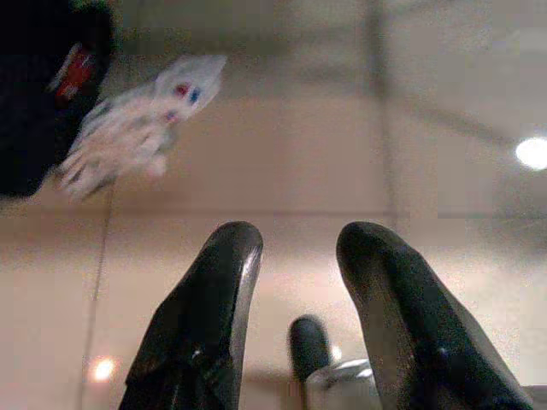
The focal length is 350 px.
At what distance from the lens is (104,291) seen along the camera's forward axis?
0.627 meters

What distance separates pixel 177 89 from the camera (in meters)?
0.668

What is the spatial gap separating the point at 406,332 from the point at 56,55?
705 mm

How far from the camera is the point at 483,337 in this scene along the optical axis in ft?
0.199

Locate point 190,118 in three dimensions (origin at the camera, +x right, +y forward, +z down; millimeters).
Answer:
(-164, 678, -169)

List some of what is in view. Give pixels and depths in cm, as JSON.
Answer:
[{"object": "crumpled white plastic bag", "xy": [137, 120], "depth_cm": 63.3}]

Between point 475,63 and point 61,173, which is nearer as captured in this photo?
point 61,173

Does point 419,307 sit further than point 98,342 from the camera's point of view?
No

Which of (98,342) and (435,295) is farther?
(98,342)

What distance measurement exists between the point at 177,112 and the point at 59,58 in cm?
20.7

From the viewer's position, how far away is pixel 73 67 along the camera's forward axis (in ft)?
1.991

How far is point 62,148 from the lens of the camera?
0.617m

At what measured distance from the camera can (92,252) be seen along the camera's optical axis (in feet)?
2.092

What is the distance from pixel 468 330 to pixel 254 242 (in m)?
0.052

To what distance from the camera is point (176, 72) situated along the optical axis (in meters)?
0.679

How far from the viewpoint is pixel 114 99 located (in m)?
0.631

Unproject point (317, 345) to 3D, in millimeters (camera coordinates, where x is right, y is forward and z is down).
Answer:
(73, 589, 239)

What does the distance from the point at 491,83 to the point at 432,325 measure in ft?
3.243
